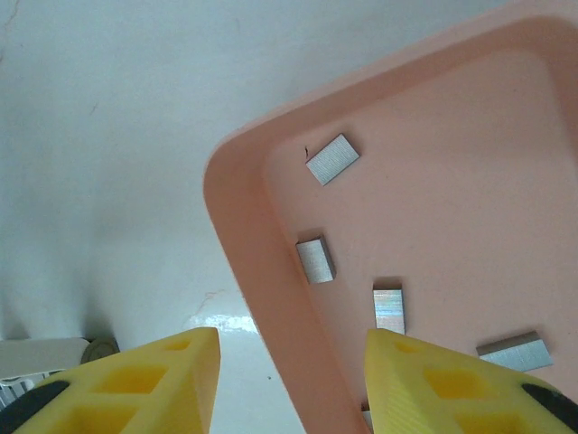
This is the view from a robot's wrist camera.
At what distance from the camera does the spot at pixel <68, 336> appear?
Close to 22.6cm.
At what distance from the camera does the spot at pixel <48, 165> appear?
Close to 19.5cm.
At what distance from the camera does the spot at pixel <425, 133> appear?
Close to 13.9cm.
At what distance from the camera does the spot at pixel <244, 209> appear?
Close to 14.3cm.
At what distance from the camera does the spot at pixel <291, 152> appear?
Close to 15.5cm.
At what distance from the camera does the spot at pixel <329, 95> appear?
Close to 11.0cm.
